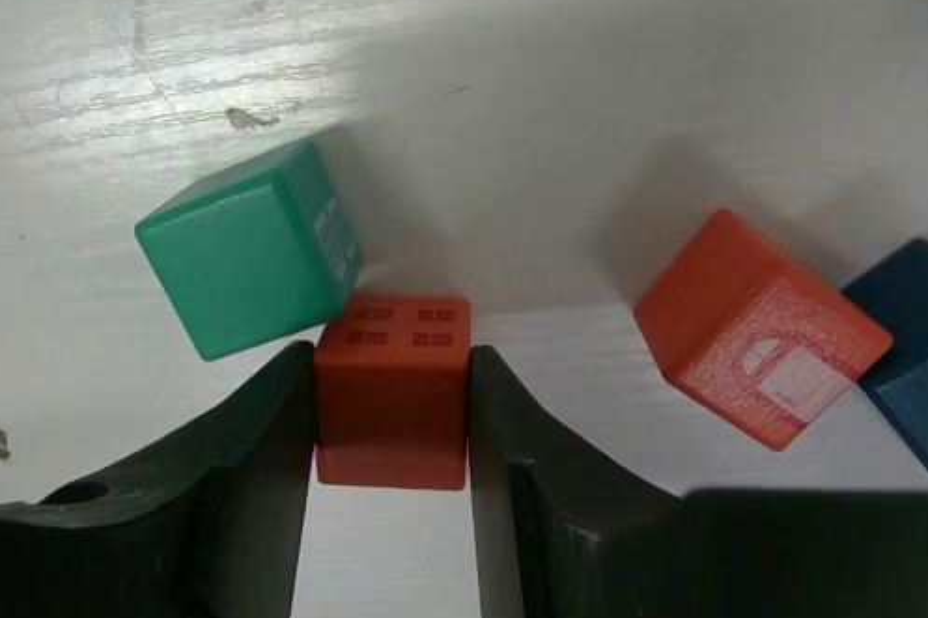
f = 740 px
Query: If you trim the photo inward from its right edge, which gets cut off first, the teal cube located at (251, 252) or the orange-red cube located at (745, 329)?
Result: The orange-red cube.
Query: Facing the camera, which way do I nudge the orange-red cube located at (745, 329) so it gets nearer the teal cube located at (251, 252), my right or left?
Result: Right.
